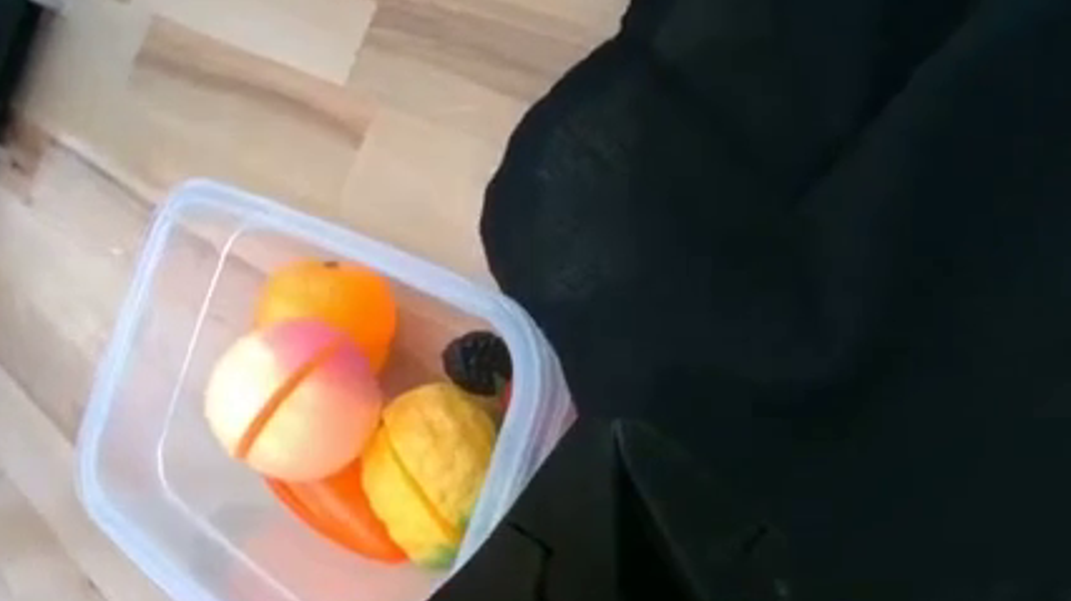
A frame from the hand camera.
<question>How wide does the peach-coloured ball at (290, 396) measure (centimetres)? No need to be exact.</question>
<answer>5 centimetres.</answer>
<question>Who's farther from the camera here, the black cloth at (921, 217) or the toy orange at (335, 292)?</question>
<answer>The toy orange.</answer>
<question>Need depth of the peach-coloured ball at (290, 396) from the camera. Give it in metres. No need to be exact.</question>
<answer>0.24 metres.</answer>
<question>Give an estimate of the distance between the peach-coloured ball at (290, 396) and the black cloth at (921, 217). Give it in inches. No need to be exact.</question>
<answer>7 inches.</answer>
